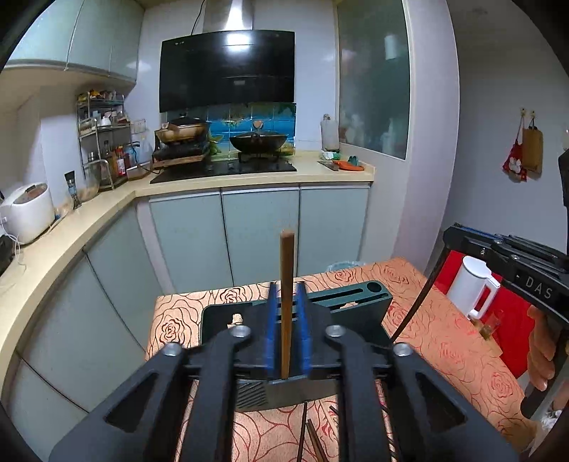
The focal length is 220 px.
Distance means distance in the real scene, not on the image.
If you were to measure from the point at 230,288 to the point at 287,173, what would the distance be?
0.681m

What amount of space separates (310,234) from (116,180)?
114.5 cm

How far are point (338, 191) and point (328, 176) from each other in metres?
0.095

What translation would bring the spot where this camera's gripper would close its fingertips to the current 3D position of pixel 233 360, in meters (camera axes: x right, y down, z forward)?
(-0.017, 0.008, -0.065)

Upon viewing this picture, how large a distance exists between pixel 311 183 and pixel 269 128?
2.056ft

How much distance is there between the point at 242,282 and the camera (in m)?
1.220

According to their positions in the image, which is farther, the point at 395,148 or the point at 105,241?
the point at 395,148

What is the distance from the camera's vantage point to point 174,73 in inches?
36.91

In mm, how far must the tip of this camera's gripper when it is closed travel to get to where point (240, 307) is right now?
111

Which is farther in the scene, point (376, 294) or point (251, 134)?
point (251, 134)

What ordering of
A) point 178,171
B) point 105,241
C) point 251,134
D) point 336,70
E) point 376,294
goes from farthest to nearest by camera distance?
point 336,70 > point 178,171 > point 251,134 > point 105,241 > point 376,294

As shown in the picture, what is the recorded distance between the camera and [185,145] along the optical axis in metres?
0.979

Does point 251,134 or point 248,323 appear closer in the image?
point 248,323

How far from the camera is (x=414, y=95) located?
61.0cm

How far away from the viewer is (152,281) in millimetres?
1013

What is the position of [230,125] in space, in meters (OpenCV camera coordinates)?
(-0.355, -0.728, 1.292)

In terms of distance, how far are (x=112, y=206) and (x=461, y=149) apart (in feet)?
8.726

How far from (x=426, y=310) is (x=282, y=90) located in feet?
4.415

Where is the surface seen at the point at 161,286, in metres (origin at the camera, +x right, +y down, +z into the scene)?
(-0.724, 0.299, 1.136)

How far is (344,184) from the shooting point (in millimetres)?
1041

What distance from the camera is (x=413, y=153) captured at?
28.37 inches

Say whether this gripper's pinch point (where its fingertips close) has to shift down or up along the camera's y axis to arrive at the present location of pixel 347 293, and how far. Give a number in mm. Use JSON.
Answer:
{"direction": "down", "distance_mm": 31}

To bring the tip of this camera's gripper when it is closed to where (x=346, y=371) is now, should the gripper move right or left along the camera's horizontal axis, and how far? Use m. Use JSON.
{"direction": "right", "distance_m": 0.020}

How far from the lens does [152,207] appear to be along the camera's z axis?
0.913 meters

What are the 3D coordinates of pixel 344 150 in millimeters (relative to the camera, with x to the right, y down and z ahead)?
(398, -562, 1328)

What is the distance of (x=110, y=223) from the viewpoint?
659mm

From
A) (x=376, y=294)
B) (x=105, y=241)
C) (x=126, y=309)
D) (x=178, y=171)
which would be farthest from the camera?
(x=178, y=171)
